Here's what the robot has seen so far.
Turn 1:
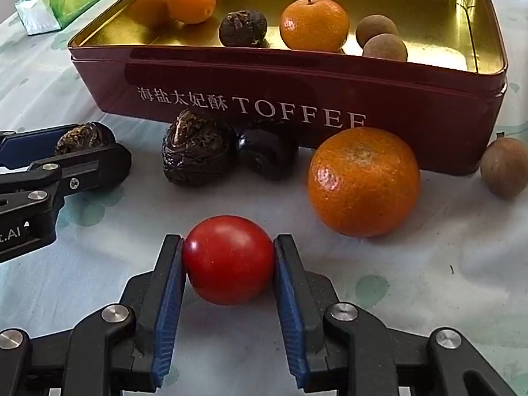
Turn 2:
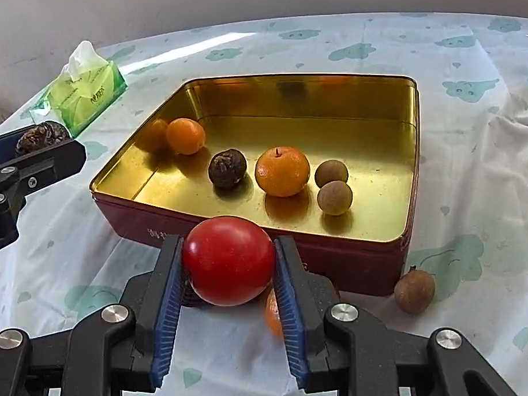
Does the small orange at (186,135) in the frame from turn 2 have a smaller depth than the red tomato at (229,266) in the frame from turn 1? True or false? False.
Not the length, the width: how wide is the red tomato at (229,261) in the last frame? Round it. Around 3 centimetres.
